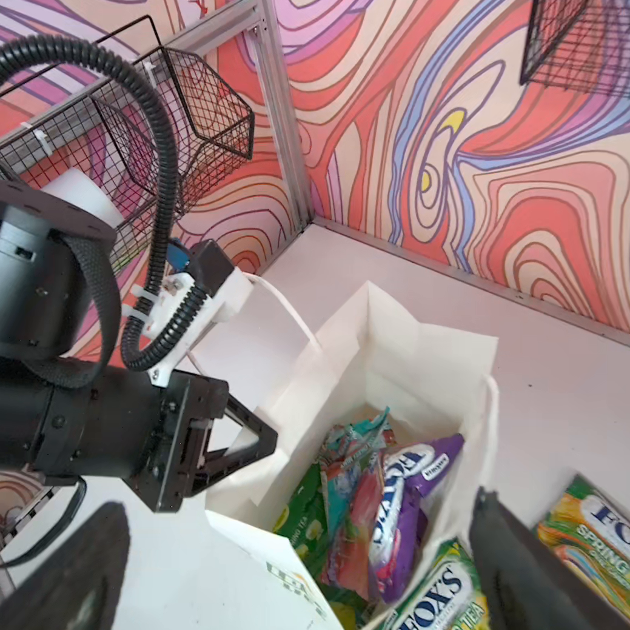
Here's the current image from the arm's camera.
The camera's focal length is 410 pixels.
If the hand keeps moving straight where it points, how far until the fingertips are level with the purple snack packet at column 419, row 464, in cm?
15.7 cm
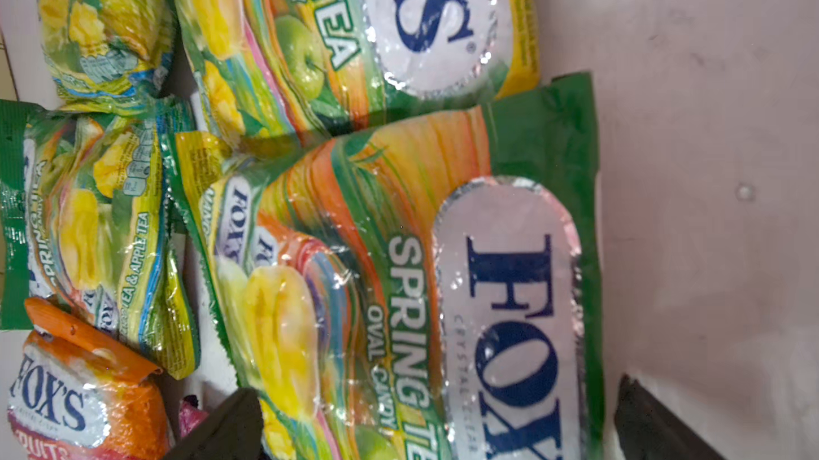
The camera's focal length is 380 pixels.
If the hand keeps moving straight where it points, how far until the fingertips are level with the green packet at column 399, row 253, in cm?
2.2 cm
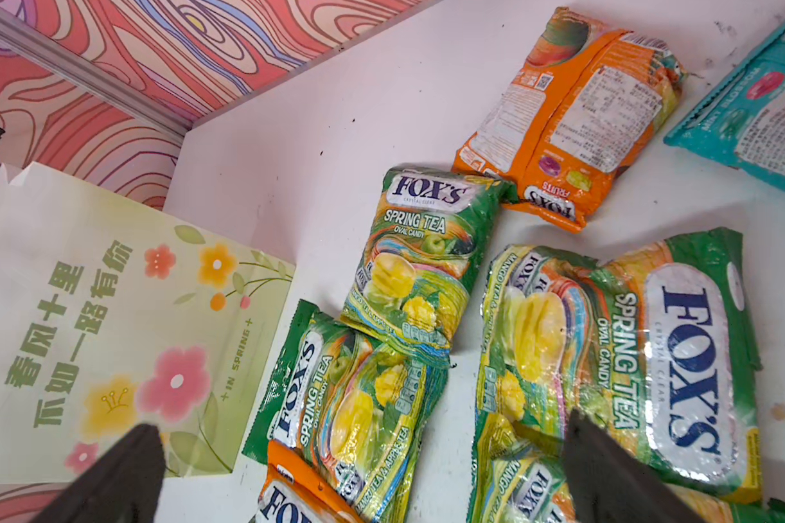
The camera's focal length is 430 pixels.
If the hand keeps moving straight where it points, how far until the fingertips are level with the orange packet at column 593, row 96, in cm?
23.3 cm
